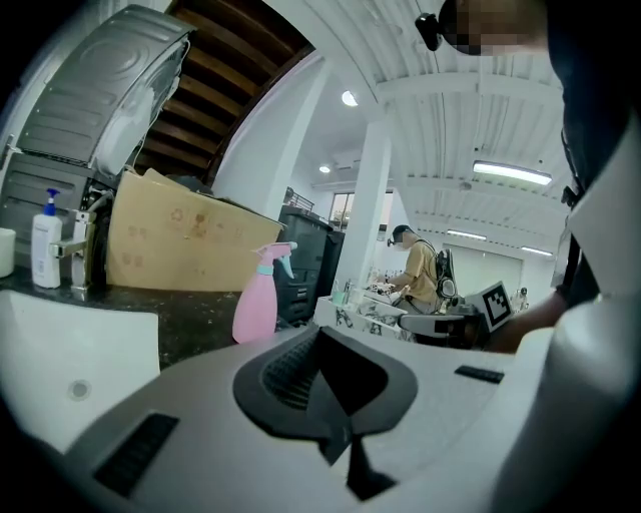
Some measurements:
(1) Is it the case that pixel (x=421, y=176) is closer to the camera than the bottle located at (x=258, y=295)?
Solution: no
